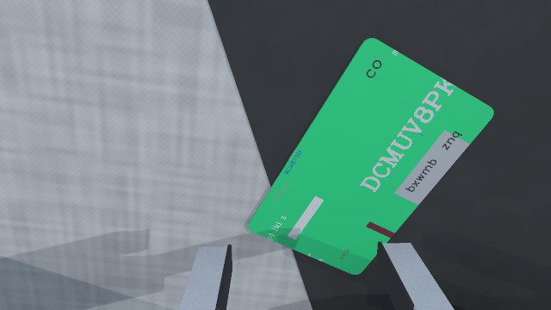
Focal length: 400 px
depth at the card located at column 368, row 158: 14.7 centimeters
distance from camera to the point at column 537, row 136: 14.5 centimeters
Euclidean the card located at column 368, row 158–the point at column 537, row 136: 6.0 centimeters
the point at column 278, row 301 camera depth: 18.2 centimeters
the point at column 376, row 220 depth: 16.0 centimeters
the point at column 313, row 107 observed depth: 13.9 centimeters
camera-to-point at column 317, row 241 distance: 16.5 centimeters
